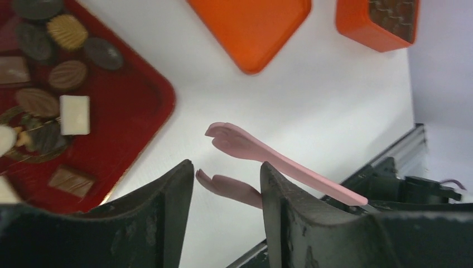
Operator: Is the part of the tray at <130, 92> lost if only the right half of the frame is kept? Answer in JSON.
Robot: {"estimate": "yes"}
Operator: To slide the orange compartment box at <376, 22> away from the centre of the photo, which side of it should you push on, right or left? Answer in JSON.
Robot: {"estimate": "left"}
